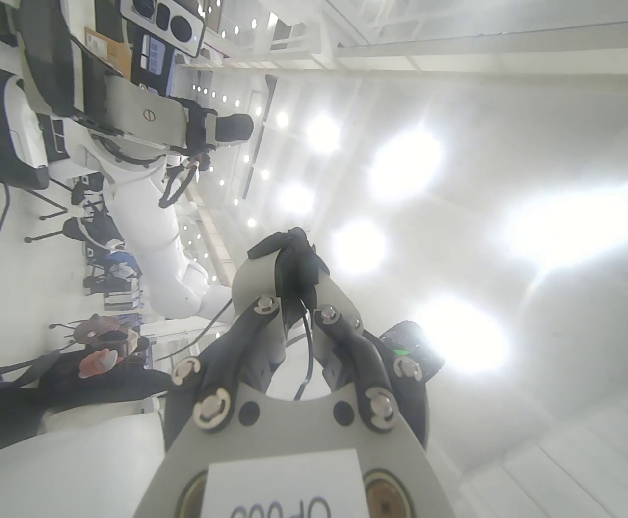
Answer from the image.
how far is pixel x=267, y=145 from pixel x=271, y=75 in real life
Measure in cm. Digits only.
164.5

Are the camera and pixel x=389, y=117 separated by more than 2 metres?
yes

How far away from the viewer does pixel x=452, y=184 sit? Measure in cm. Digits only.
309.8

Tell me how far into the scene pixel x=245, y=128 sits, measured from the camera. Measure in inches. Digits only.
8.0

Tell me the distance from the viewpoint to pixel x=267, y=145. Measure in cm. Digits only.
570.7

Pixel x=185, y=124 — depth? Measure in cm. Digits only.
19.5

